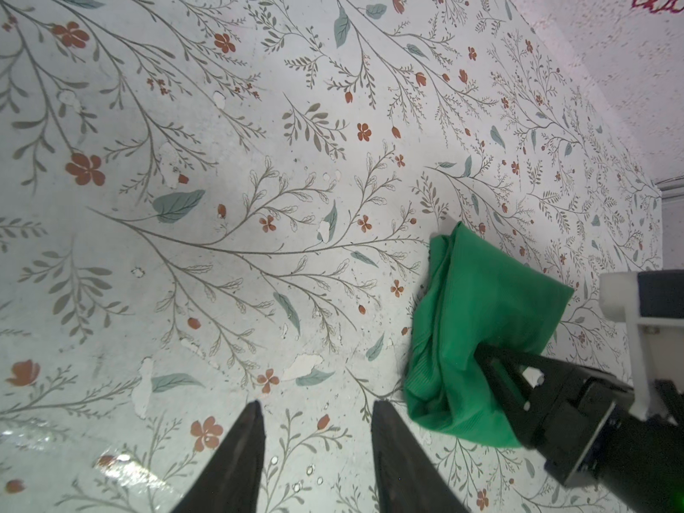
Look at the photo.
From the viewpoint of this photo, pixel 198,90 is 192 mm away.
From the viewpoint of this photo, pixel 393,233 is 269 mm away.
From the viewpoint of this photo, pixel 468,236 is 276 mm away.
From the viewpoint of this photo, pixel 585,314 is 438 mm away.
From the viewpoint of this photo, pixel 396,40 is 297 mm away.
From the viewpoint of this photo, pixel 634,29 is 463 mm away.
